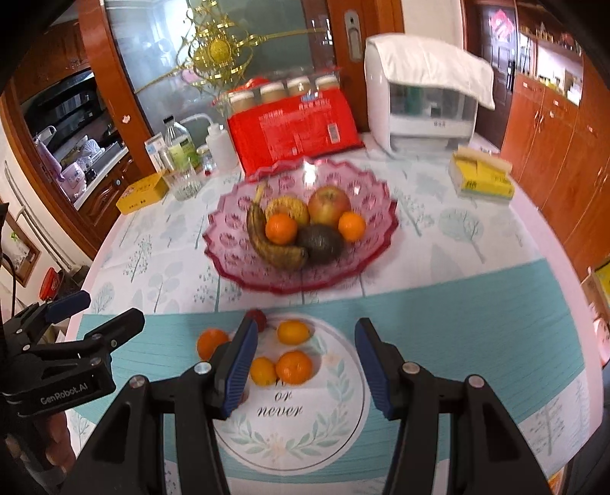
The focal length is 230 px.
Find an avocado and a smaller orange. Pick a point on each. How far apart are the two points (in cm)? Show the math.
Avocado: pixel (323, 241), depth ≈ 28.5 cm
Smaller orange: pixel (280, 229), depth ≈ 29.7 cm
Difference in the image plane ≈ 5.6 cm
Depth difference = 29.7 − 28.5 = 1.2 cm
Total distance = √(difference in the image plane² + depth difference²) = √(5.6² + 1.2²) = 5.7 cm
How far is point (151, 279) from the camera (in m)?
0.374
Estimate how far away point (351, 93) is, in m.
0.501
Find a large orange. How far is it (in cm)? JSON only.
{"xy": [293, 368], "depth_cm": 22.5}
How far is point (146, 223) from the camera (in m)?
0.495
